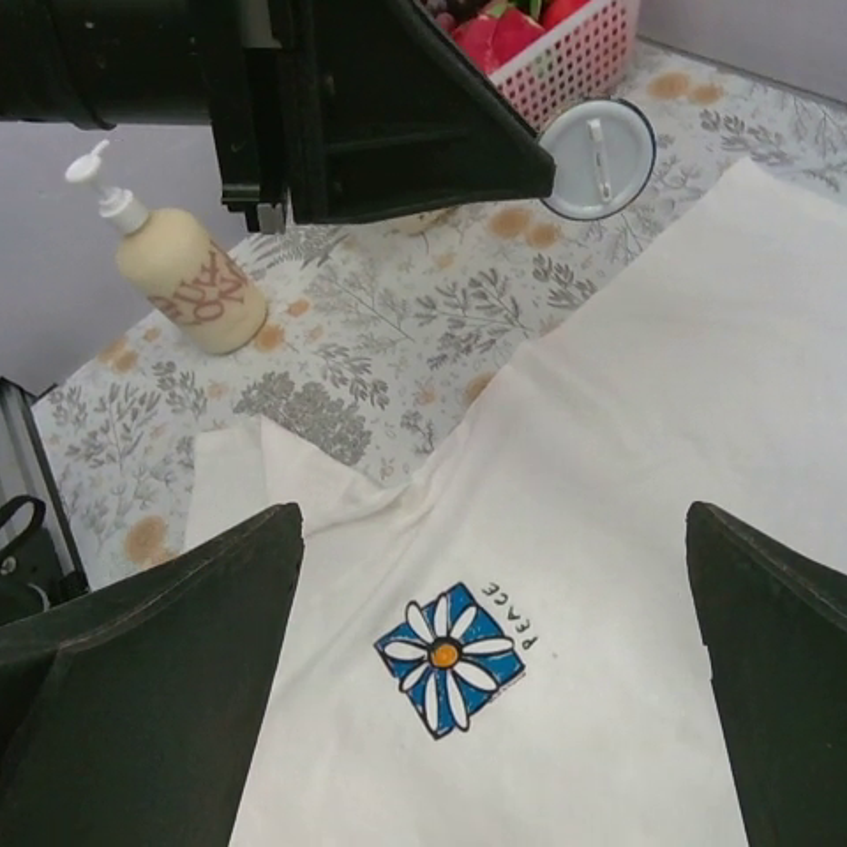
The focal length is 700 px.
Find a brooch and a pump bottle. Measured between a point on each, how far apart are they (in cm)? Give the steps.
Brooch: at (595, 159), depth ≈ 23.4 cm
Pump bottle: at (182, 265), depth ≈ 56.0 cm
Gap across the image ≈ 29.3 cm
Depth gap = 56.0 - 23.4 = 32.6 cm
Straight-line distance = √(gap across the image² + depth gap²) = √(29.3² + 32.6²) = 43.8 cm
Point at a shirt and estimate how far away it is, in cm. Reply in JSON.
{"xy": [780, 406], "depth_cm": 44.0}
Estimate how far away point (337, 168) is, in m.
0.208
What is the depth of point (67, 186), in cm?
66.5
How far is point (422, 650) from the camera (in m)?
0.430
